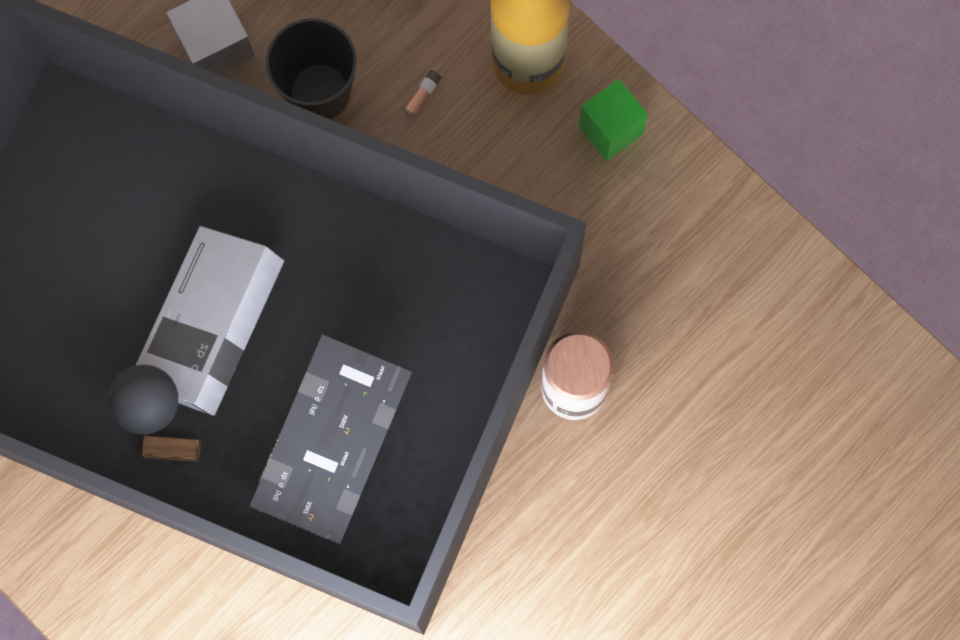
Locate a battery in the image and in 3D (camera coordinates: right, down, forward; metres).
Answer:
(422, 93), at (-0.059, -0.231, 2.113)

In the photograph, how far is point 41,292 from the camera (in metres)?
2.09

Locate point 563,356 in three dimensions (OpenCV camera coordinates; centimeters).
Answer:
(7.8, 3.4, 194.6)

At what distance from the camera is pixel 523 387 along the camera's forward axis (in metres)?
1.99

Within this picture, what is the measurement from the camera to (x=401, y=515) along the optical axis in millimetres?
2036

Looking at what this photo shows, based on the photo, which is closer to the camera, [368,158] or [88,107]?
[368,158]

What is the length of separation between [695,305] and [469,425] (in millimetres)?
257

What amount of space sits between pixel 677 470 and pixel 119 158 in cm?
64.7

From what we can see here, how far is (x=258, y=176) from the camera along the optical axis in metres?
2.11

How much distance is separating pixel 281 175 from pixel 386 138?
0.11 metres

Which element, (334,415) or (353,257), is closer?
(334,415)

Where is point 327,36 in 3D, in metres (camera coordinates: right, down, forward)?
(-0.152, -0.282, 2.069)

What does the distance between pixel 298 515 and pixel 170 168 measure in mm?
409

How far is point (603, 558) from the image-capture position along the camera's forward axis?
6.654ft

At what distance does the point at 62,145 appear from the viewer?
2.12m

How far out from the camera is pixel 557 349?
194.7 cm

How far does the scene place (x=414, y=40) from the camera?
7.021 ft
